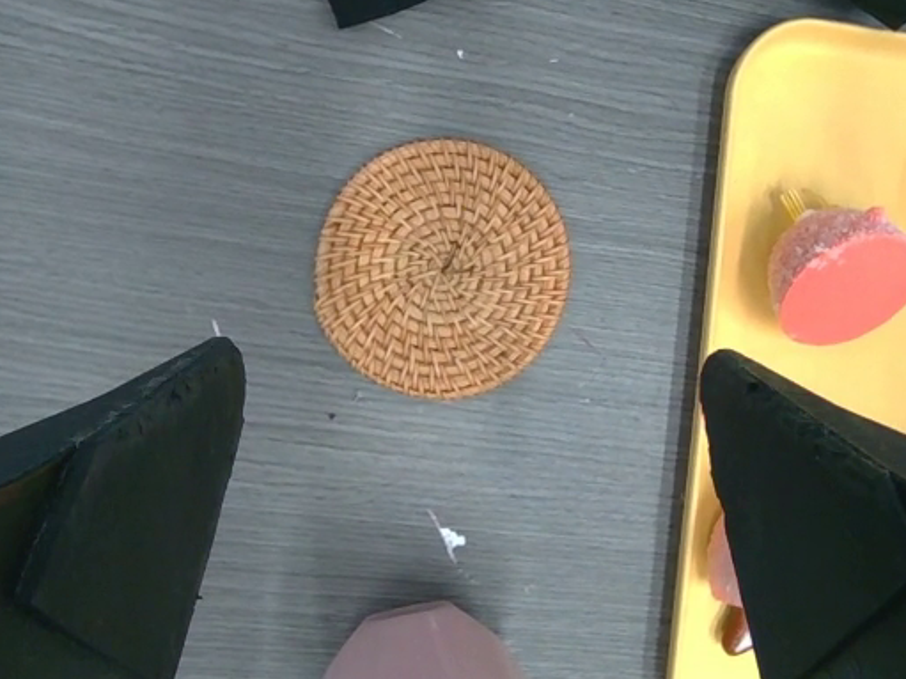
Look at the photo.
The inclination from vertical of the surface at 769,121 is 90°.
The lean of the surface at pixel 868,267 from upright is 59°.
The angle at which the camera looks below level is 79°.
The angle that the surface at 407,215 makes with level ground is 2°.
